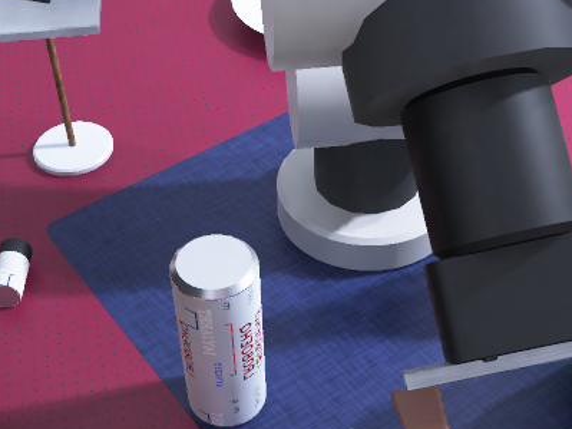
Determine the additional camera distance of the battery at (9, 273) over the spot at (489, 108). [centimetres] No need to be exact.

40 cm.

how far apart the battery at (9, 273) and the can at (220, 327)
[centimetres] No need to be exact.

22 cm.

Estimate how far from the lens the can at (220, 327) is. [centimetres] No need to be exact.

56 cm.

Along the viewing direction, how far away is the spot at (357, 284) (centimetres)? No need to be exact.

73 cm.

